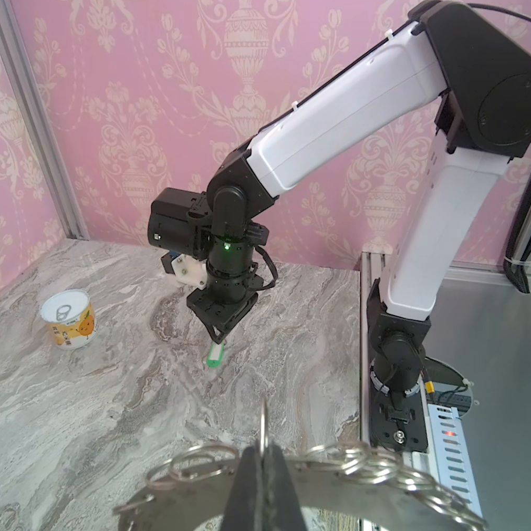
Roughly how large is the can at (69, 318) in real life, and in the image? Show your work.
Real size ≈ 9.3 cm
Edge pixels: (59, 293), (81, 346)
Size in pixels = sqrt((81 - 59)^2 + (346 - 293)^2) = 57 px
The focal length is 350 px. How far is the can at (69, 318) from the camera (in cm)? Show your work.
Depth = focal length * real size / size in pixels = 350 * 9.3 / 57 = 57.1 cm
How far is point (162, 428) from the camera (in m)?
0.48
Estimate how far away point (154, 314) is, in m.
0.66
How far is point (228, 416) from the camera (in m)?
0.49
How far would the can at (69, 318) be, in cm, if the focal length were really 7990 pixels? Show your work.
Depth = focal length * real size / size in pixels = 7990 * 9.3 / 57 = 1303.6 cm
